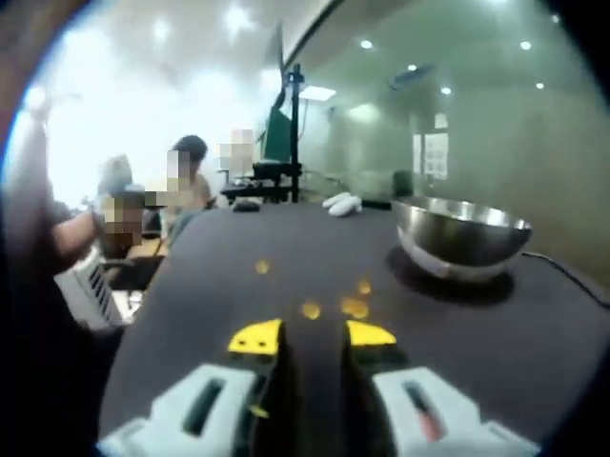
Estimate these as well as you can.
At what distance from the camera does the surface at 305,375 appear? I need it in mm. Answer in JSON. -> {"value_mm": 106}
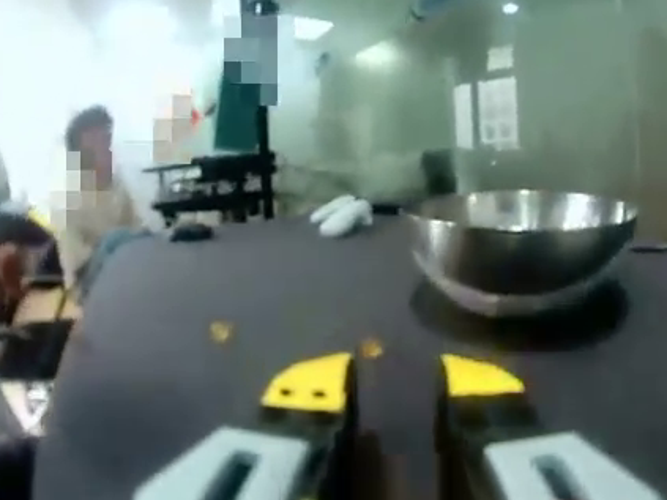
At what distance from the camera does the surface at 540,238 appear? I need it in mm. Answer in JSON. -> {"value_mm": 158}
